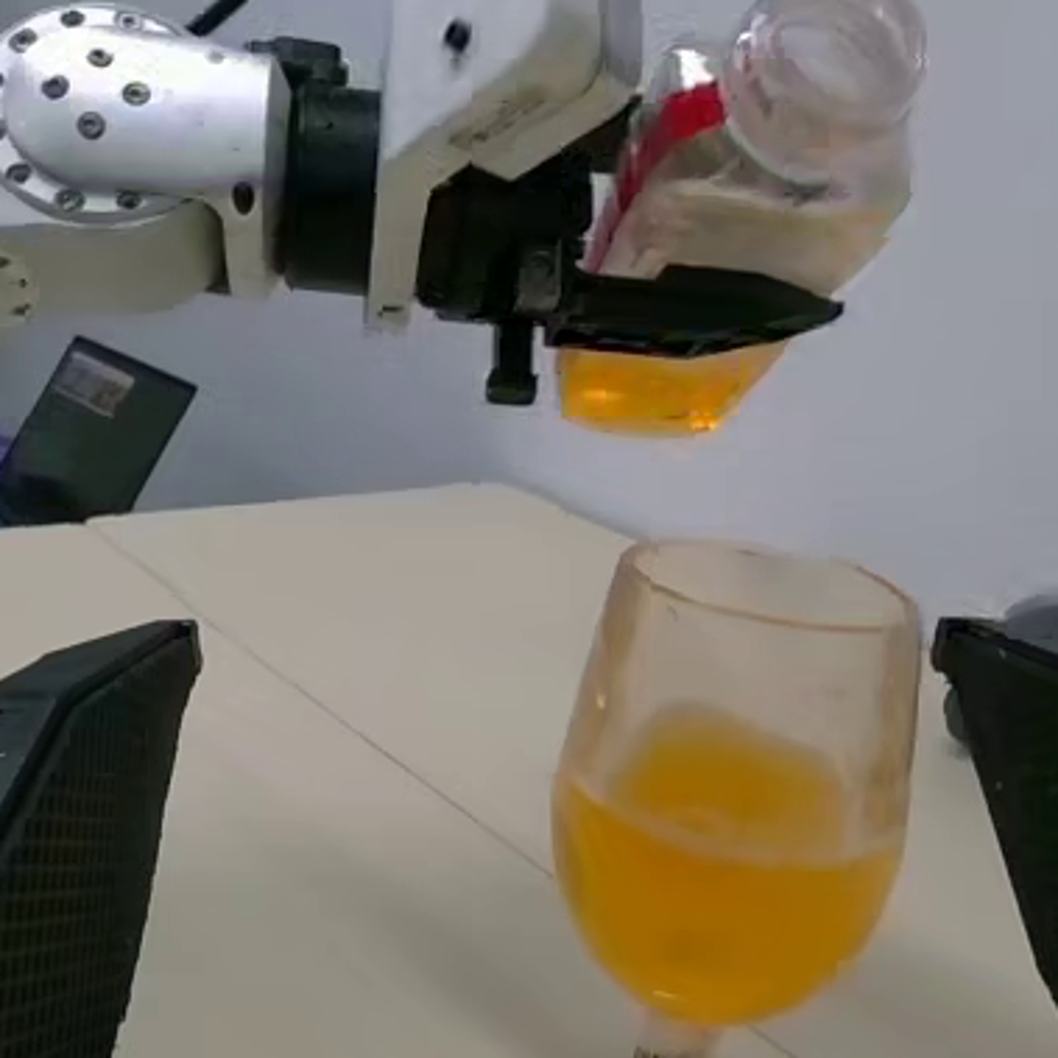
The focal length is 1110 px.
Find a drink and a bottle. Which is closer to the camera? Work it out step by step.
Drink: pixel (724, 883), depth ≈ 18.7 cm
Bottle: pixel (766, 166), depth ≈ 21.6 cm
Depths: 18.7 < 21.6
Answer: drink
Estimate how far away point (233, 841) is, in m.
0.393
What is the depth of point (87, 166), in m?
0.221
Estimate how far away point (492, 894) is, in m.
0.379
